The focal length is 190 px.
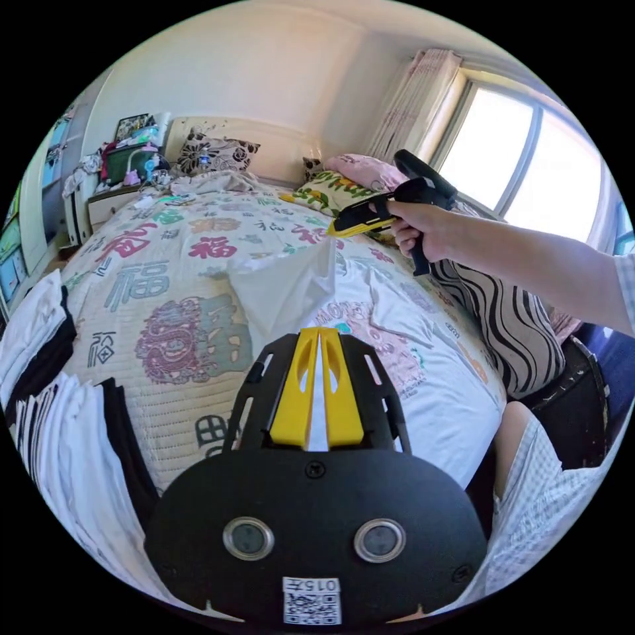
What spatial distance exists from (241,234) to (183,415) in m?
0.495

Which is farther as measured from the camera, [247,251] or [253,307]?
[247,251]

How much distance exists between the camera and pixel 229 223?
0.525 m

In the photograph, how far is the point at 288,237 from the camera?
54.5cm

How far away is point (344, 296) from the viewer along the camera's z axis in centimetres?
41.2

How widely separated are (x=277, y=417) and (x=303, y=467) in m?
0.025

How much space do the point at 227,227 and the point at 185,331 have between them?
1.398 ft

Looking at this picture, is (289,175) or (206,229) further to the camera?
(289,175)

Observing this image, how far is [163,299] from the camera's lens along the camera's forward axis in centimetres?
25.3

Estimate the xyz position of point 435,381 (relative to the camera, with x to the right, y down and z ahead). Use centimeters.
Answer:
(23.6, 11.5, 32.6)

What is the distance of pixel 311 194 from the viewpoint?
1014mm

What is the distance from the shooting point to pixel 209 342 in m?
0.234

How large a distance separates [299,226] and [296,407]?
0.722 metres

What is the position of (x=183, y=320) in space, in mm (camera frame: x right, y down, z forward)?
(-210, -7, 241)

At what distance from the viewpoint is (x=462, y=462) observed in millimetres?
213

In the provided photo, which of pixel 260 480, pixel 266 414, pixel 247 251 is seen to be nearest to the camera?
pixel 260 480

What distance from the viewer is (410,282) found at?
657 mm

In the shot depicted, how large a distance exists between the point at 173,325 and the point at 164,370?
7.7 centimetres

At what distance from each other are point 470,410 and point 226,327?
505 millimetres

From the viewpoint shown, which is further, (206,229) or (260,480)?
(206,229)

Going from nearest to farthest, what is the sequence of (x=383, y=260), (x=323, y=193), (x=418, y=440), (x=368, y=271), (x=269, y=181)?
(x=418, y=440) → (x=368, y=271) → (x=383, y=260) → (x=323, y=193) → (x=269, y=181)

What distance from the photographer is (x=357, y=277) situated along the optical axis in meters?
0.500

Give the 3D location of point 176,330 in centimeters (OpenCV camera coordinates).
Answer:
(-21.2, 0.8, 22.6)
